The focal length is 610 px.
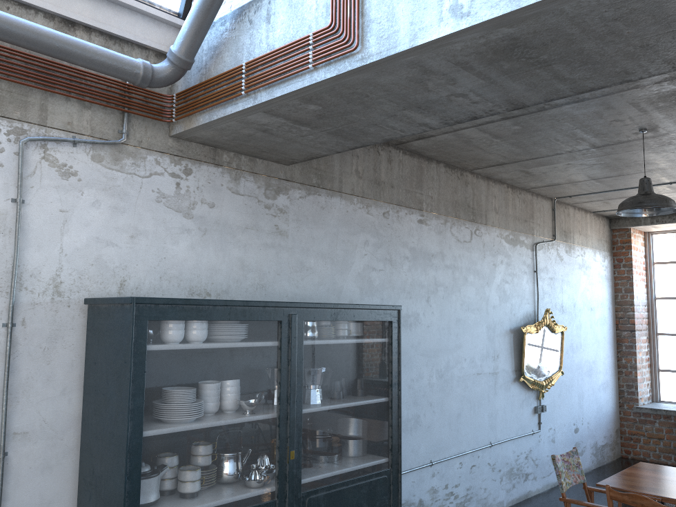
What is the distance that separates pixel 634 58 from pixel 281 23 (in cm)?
185

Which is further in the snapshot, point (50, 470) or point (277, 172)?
point (277, 172)

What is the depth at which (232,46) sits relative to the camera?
3772mm

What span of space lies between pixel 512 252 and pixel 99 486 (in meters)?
5.71

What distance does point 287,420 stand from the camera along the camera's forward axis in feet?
13.3

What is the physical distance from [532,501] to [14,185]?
6692 mm

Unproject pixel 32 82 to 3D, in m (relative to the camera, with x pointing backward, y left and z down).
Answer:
(-3.58, 1.79, -1.00)

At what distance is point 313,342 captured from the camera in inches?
169

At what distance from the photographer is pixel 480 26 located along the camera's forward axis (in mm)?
2580

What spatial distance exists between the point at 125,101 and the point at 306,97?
1.32 meters

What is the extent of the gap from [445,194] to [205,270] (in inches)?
126

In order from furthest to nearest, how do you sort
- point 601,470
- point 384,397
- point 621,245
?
point 621,245 > point 601,470 > point 384,397

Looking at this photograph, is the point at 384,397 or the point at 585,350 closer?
the point at 384,397

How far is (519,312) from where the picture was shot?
25.3ft

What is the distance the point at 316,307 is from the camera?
4.30 meters

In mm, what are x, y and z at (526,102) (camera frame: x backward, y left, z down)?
(-3481, -1076, -862)

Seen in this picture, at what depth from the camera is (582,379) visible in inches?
353

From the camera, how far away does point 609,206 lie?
9.24 metres

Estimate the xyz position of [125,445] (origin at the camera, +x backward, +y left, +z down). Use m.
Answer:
(-3.23, 1.12, 1.01)

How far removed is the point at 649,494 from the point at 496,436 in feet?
8.43

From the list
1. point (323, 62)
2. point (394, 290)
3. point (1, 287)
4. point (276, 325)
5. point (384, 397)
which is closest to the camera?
point (323, 62)

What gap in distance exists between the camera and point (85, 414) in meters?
3.57

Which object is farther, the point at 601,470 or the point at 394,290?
the point at 601,470
